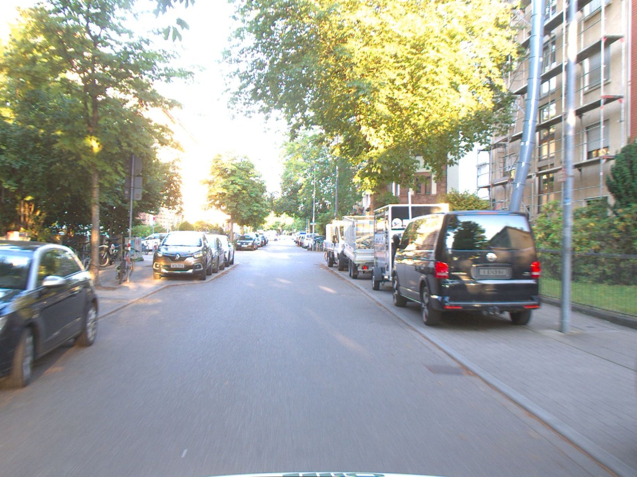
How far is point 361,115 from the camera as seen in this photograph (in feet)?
86.2

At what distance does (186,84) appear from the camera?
18.1m

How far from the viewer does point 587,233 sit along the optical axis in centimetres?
1836

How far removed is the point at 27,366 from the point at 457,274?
689cm

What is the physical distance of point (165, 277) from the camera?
73.2 ft

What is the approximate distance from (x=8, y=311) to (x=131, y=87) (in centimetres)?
1359

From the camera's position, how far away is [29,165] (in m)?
17.9

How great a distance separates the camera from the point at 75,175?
1823 centimetres

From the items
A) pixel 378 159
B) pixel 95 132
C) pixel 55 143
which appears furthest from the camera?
pixel 378 159

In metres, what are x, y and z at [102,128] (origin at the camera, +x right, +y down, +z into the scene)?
(-6.52, -3.18, 19.27)

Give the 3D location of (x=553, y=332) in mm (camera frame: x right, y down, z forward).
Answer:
(3833, 1471, 10613)

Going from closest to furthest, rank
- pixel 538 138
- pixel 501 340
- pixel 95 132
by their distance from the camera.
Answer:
pixel 501 340 → pixel 95 132 → pixel 538 138

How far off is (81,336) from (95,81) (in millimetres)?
8679

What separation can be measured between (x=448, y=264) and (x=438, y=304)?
70cm

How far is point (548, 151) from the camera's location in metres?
28.8

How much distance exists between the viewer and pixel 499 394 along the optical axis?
6534 millimetres

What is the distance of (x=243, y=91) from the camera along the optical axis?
24199mm

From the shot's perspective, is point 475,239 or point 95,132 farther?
point 95,132

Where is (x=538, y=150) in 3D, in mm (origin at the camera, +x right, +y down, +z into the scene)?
(10527, -4031, 31146)

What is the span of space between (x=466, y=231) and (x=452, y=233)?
238mm

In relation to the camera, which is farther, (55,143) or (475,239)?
(55,143)

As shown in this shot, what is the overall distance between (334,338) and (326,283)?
1107 cm

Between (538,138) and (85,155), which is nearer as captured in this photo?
(85,155)
